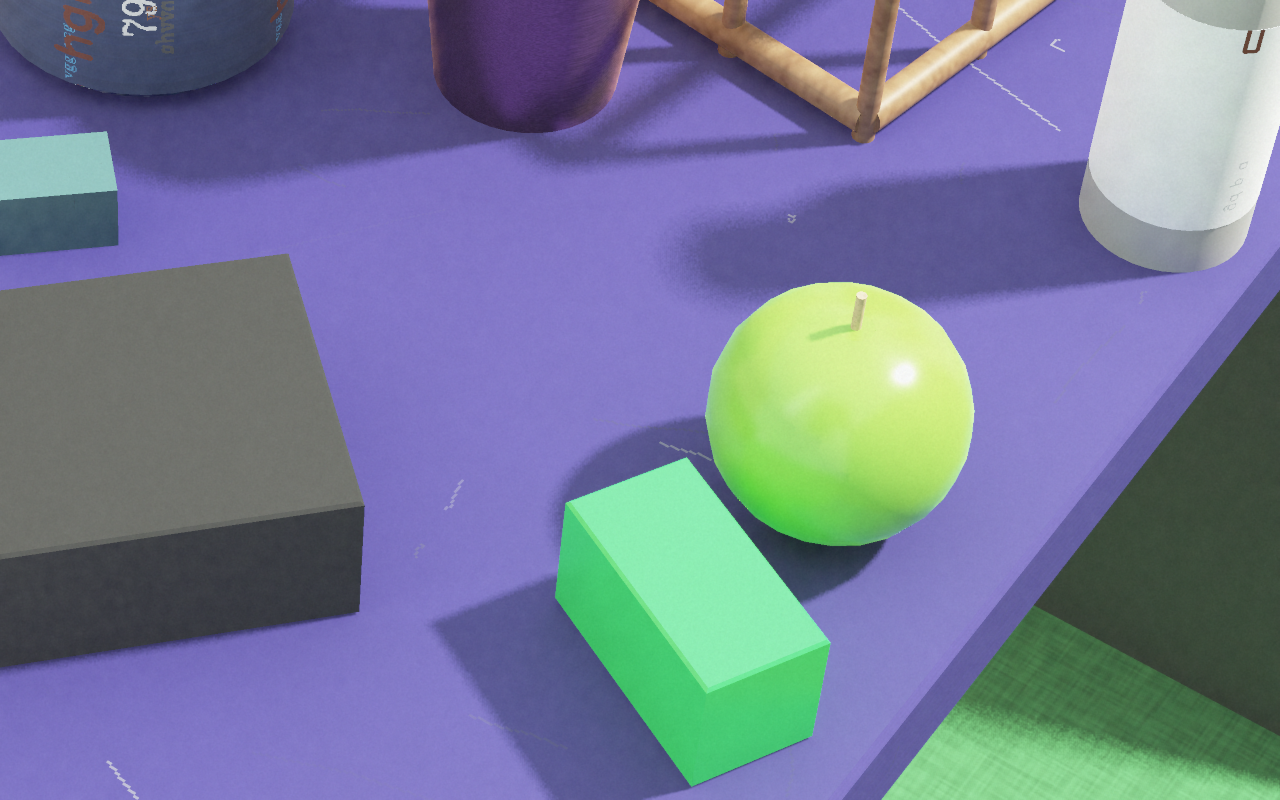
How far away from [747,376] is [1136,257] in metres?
0.15

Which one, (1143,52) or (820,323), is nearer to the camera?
(820,323)

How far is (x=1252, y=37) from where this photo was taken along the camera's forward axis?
0.87 meters

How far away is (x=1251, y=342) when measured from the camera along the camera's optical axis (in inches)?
73.26

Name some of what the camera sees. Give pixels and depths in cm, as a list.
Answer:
- block (690,620): 78.7 cm

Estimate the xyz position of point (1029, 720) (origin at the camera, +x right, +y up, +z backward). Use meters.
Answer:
(0.218, -0.180, -2.017)

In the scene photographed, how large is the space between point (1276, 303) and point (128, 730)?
3.725ft

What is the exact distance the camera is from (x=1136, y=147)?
905 millimetres

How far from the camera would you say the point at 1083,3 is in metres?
1.00

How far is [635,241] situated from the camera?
91.8 centimetres

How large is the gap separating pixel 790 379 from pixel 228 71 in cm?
20.3

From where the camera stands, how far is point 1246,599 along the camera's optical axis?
1.98m

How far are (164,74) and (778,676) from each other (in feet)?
0.83

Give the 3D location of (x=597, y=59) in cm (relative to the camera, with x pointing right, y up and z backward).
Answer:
(-1.1, 8.8, -92.9)

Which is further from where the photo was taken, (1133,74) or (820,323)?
(1133,74)

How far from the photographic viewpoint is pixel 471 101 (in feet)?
3.08

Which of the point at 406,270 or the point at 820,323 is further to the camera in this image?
the point at 406,270

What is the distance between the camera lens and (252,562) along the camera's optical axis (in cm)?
80.1
